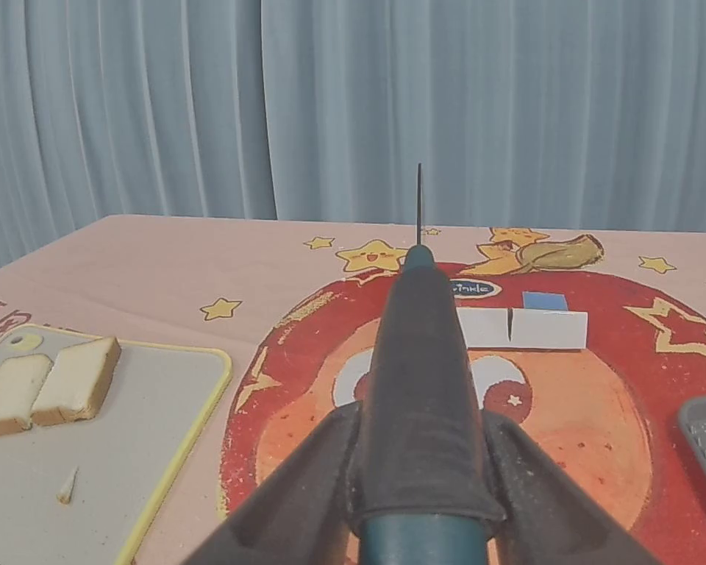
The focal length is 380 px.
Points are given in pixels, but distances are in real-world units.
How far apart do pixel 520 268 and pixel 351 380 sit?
0.700 ft

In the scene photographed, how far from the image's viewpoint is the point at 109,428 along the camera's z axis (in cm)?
22.3

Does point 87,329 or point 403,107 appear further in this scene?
point 403,107

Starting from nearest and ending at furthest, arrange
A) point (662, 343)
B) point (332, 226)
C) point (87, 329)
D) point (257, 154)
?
point (662, 343) → point (87, 329) → point (332, 226) → point (257, 154)

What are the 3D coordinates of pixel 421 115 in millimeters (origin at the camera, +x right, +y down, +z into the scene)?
(159, -405, 866)

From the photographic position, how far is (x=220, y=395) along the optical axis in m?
0.250

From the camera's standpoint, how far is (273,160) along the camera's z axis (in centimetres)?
98.7

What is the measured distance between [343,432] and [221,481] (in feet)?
0.491

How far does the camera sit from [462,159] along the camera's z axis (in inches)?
35.09

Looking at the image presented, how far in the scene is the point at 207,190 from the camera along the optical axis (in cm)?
115.9

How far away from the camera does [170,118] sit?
43.61 inches

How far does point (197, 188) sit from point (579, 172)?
1109mm

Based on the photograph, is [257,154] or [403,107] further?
[257,154]

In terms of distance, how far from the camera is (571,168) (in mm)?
794

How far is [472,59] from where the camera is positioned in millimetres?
764

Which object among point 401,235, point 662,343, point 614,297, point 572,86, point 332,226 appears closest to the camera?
point 662,343

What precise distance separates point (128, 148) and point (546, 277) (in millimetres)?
1401

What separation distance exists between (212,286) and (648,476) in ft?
1.254

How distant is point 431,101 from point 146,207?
3.521 feet

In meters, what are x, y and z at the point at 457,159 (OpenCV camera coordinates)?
(0.258, -0.305, 0.894)

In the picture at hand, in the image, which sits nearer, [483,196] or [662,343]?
[662,343]

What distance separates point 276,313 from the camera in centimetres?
33.5

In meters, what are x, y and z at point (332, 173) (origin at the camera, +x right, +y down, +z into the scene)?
(-0.061, -0.289, 1.012)
